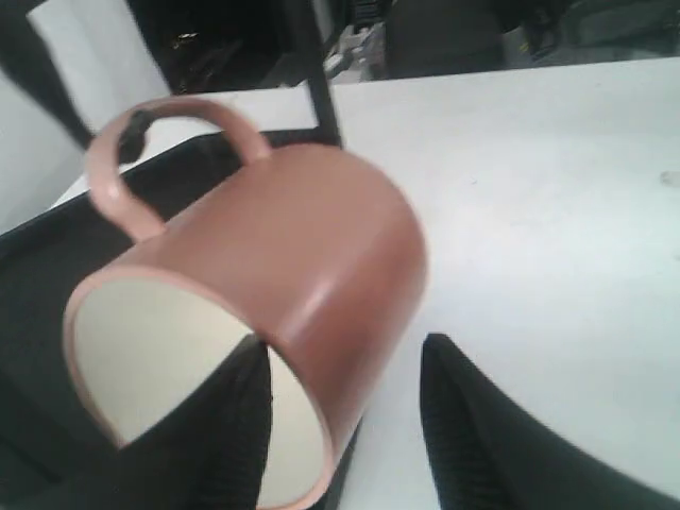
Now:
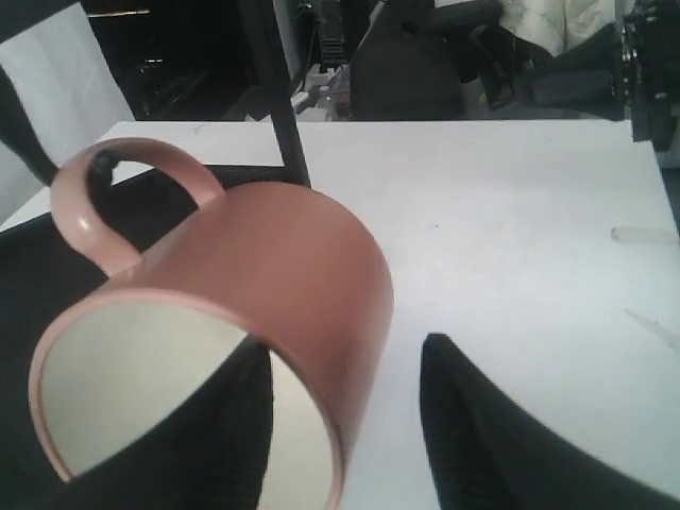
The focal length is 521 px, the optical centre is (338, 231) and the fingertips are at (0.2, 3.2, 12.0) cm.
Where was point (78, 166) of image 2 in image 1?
[110, 130]
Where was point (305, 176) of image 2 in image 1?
[339, 137]
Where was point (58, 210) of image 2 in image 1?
[92, 177]
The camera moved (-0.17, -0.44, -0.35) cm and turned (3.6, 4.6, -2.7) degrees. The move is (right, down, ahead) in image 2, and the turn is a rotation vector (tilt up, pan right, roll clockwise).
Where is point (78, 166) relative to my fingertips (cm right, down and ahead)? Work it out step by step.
Match in image 1: (110, 130)
Lens distortion: small
Corrected for the turn = (110, 130) rotated by (-3.6, -4.6, 2.7) degrees = (66, 148)
Parallax in y = 148 - 166 = -18 px
Pixels from centre = 148 - 231 = -83 px
Depth = (focal length * move down - pixels from centre * move ahead) / parallax = (521 * (-0.44) - (-83) * (-0.35)) / (-18) = (-229.24 - 29.05) / (-18) = -258.29 / (-18) = 14.3 cm
Right of the camera = (x - centre x) * depth / focal length = (78 - 338) * 14.3 / 521 = -7.1 cm
Down from the camera = (y - centre y) * depth / focal length = (166 - 231) * 14.3 / 521 = -1.8 cm
Offset = (right, down, depth) - fingertips = (-7.1, -1.8, 14.3) - (0.2, 3.2, 12.0) = (-7.3, -5.0, 2.3) cm
If I closed now, would that point be between the fingertips? no
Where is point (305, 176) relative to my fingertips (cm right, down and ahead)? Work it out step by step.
Match in image 1: (339, 137)
Lens distortion: small
Corrected for the turn = (339, 137) rotated by (-3.6, -4.6, 2.7) degrees = (301, 169)
Parallax in y = 169 - 176 = -7 px, too small to triangulate
Estimated depth ~ 31.4 cm
Right of the camera = (x - centre x) * depth / focal length = (305 - 338) * 31.4 / 521 = -2.0 cm
Down from the camera = (y - centre y) * depth / focal length = (176 - 231) * 31.4 / 521 = -3.3 cm
Offset = (right, down, depth) - fingertips = (-2.0, -3.3, 31.4) - (0.2, 3.2, 12.0) = (-2.2, -6.5, 19.4) cm
If I closed now, would that point be between the fingertips? no
